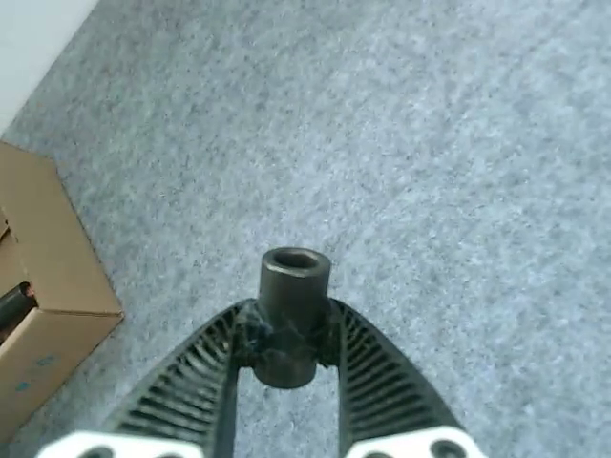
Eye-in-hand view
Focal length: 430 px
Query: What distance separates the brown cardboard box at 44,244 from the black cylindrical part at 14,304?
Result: about 60 mm
